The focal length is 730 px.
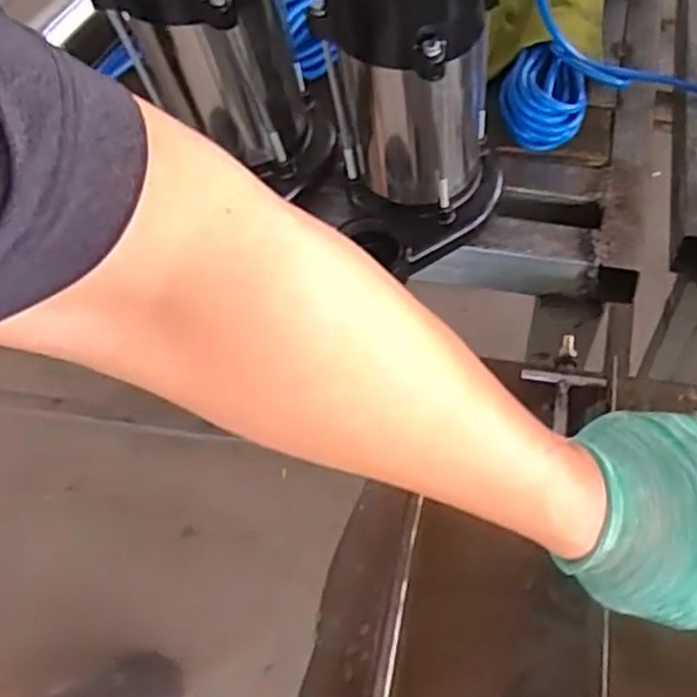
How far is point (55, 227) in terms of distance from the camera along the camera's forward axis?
0.22 meters

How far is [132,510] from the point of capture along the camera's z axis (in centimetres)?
140.6

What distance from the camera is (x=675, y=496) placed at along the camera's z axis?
1.203 feet

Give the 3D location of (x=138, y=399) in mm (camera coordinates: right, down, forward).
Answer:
(-287, 59, 1230)

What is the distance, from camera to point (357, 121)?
56.0 centimetres

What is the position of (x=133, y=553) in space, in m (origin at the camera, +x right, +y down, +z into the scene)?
(-0.312, 0.308, 1.370)

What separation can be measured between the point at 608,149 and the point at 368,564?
37.9 cm

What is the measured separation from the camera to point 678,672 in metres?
0.53

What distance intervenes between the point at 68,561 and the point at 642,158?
3.711ft

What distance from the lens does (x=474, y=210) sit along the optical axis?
1.766 ft

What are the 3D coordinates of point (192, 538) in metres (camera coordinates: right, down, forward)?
(-0.227, 0.295, 1.380)

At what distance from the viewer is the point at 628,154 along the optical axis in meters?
0.58

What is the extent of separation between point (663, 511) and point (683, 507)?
0.48 inches

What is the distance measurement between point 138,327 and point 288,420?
6.5 cm

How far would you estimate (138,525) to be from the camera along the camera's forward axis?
1393mm

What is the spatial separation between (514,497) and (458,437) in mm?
51

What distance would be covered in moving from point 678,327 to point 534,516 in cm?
40.0

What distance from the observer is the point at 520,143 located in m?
0.59
